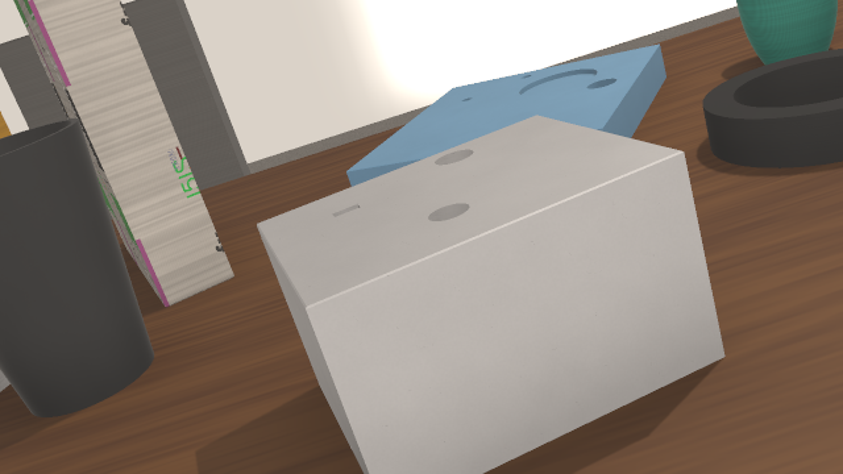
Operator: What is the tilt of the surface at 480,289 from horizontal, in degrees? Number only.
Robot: 90
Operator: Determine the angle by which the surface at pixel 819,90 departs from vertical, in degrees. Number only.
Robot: 0
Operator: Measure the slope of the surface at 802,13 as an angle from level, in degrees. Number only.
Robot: 83
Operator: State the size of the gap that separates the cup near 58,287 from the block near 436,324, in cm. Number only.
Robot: 9.9
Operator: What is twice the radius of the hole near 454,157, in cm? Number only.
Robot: 1.5
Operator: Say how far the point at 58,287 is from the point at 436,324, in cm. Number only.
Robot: 19.6
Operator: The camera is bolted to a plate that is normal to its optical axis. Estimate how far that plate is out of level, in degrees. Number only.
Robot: 71
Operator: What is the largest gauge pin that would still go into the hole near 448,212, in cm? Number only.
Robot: 1.3
